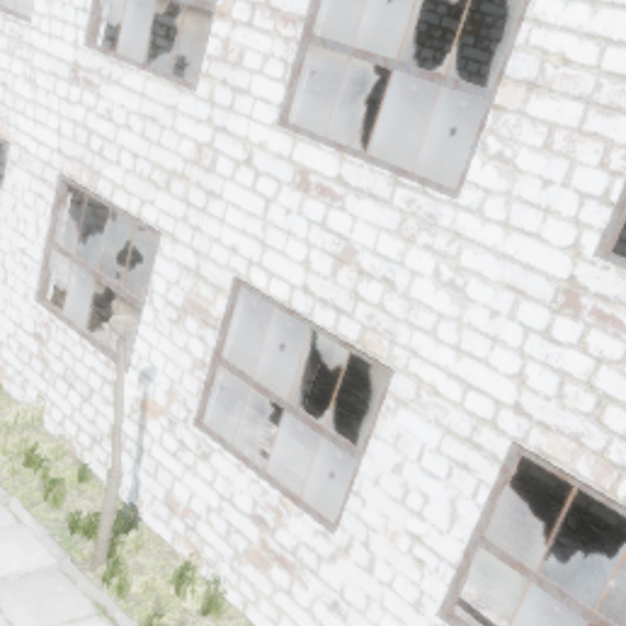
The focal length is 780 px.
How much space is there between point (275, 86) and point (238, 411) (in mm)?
7406

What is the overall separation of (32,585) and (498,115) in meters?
7.38

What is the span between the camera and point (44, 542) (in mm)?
10087

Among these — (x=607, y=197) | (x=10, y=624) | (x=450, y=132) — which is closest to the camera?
(x=607, y=197)

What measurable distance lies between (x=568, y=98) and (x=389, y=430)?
369 centimetres

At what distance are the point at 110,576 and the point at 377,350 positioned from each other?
172 inches

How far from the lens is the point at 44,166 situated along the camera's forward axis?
13.6m

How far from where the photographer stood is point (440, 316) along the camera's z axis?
7987 millimetres

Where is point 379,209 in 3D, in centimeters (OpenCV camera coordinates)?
(77, -103, 867)

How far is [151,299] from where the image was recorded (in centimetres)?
1149

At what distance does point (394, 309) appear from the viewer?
27.6ft

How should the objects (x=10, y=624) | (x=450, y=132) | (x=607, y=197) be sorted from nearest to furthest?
(x=607, y=197), (x=10, y=624), (x=450, y=132)

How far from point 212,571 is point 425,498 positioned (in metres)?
3.79

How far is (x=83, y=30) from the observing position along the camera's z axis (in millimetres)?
12942

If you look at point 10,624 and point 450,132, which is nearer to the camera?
point 10,624

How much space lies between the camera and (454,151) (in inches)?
762

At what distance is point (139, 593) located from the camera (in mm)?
9673

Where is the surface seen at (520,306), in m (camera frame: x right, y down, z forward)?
(2.01, -0.03, 7.34)

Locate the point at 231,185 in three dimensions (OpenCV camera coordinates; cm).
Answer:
(-93, -148, 1041)

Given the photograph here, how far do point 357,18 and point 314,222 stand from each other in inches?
557

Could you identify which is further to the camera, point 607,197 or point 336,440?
point 336,440

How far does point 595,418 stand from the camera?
6678mm
